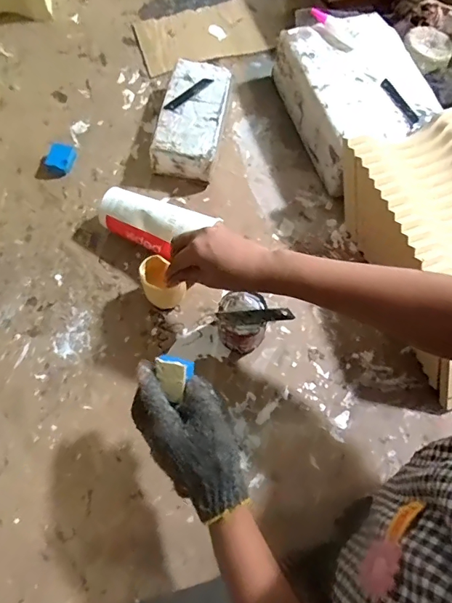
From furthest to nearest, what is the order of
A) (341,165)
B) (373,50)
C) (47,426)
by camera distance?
(373,50) > (341,165) > (47,426)

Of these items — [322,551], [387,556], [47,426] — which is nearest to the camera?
[387,556]

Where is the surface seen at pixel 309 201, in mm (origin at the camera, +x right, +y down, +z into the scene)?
(138, -165, 711)

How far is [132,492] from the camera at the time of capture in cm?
51.9

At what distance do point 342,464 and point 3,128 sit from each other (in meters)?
0.751

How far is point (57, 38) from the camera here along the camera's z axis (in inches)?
32.34

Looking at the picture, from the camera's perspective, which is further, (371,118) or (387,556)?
(371,118)

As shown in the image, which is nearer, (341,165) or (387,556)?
(387,556)

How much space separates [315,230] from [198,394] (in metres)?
0.371

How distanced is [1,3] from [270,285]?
0.802m

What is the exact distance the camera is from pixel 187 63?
2.411ft

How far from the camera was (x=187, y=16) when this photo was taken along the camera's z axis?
0.858 m

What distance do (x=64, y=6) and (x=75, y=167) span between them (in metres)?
0.411

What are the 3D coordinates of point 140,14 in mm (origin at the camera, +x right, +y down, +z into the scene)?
(-171, -575, 860)

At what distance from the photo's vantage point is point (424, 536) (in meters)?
0.280

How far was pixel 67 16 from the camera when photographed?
842 mm

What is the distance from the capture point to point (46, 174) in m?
0.693

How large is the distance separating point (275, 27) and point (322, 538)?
0.919 meters

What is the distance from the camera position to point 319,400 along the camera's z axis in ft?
1.887

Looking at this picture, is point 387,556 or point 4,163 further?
point 4,163

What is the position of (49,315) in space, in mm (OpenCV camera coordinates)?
(-248, 20, 603)

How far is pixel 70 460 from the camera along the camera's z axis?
1.741 ft

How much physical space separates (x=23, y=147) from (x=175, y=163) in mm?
271
